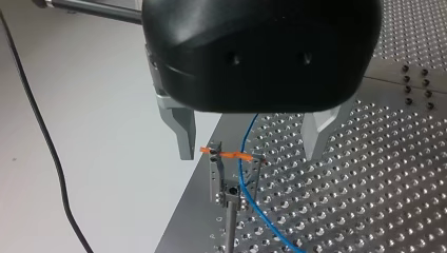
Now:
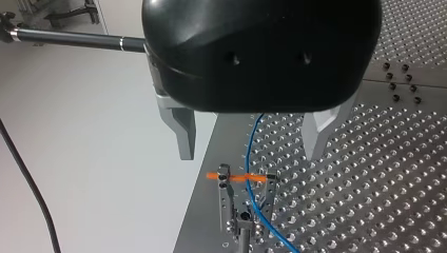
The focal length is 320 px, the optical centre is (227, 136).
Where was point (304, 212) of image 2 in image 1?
[297, 199]
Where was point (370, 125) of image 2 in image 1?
[377, 125]
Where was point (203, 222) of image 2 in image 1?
[202, 196]
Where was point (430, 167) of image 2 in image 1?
[430, 172]
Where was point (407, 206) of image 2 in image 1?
[399, 205]
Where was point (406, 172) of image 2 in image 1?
[405, 174]
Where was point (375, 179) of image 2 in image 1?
[373, 177]
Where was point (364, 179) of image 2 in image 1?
[361, 176]
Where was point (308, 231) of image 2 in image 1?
[299, 216]
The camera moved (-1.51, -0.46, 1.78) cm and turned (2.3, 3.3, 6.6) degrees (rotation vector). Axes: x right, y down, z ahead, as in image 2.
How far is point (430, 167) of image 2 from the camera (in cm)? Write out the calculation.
Same point in image 1: (430, 172)
Lens distortion: small
With the camera's turn undone = (430, 172) rotated by (-2.3, -3.3, -6.6) degrees = (409, 162)
Disparity in x = 409 - 430 = -21 px
Pixels from centre = 409 - 227 = 182 px
Depth = (focal length * move right - pixels from centre * move ahead) / disparity = (320 * (-1.51) - 182 * 1.78) / (-21) = (-483.2 - 323.96) / (-21) = -807.16 / (-21) = 38.4 cm
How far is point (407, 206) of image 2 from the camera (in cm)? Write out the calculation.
Same point in image 1: (399, 205)
Lens distortion: small
With the camera's turn undone = (399, 205) rotated by (-2.3, -3.3, -6.6) degrees = (385, 197)
Disparity in x = 385 - 407 = -22 px
Pixels from centre = 385 - 227 = 158 px
Depth = (focal length * move right - pixels from centre * move ahead) / disparity = (320 * (-1.51) - 158 * 1.78) / (-22) = (-483.2 - 281.24) / (-22) = -764.44 / (-22) = 34.7 cm
